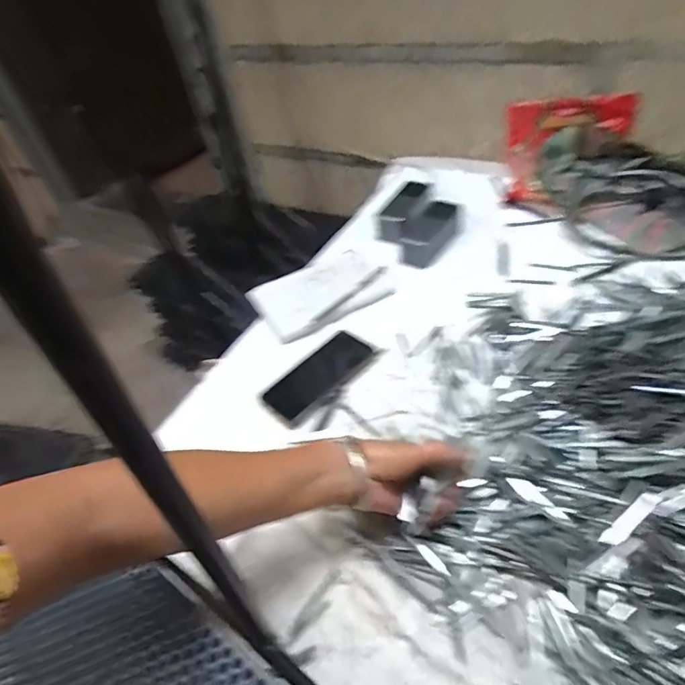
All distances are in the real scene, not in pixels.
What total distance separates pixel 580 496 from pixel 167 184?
239.5 centimetres

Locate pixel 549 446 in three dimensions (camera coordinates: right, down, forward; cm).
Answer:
(22.7, 11.5, 52.3)

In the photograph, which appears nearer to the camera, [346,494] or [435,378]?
[346,494]

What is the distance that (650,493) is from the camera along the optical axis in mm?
452

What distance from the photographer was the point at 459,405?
58.5 centimetres

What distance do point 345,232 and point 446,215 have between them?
0.196 metres

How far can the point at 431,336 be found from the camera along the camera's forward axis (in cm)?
67.2

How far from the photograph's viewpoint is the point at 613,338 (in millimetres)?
599

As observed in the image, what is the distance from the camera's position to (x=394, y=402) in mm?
601

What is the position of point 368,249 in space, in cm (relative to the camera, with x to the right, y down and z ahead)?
(4.4, -15.9, 81.6)

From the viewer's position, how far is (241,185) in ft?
4.585

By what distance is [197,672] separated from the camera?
35.4 centimetres

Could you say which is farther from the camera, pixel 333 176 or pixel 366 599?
pixel 333 176

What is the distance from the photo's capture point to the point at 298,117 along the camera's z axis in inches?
49.33

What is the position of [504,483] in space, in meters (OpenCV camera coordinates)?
(0.168, 0.147, 0.495)

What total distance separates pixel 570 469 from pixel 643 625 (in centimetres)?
14.6

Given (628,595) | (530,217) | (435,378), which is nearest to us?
(628,595)

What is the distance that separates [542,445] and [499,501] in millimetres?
87

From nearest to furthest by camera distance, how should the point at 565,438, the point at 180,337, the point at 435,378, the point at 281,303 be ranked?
the point at 565,438, the point at 435,378, the point at 281,303, the point at 180,337

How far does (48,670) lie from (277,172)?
1.260m

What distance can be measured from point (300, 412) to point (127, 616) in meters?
0.279

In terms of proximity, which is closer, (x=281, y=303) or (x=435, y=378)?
(x=435, y=378)

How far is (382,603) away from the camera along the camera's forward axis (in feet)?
1.427
